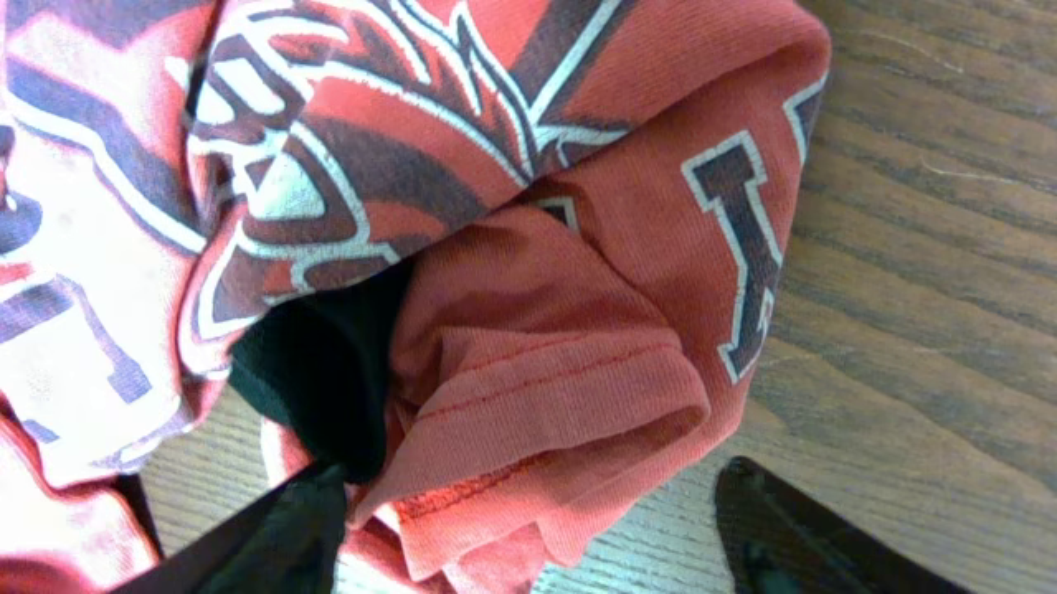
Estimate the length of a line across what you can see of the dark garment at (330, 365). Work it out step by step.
True size ≈ 2.6 cm
Opposite edges: (232, 352), (388, 374)
Size in the image = √((388 − 232)² + (374 − 352)²) = 158 px
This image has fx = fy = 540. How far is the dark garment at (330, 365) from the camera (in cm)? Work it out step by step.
Depth = focal length × true size / size in the image = 540 × 2.6 / 158 = 8.9 cm
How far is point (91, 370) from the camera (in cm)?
9.7
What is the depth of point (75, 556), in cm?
13.8
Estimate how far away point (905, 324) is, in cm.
12.6
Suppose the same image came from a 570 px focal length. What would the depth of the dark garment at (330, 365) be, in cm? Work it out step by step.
Depth = focal length × true size / size in the image = 570 × 2.6 / 158 = 9.4 cm
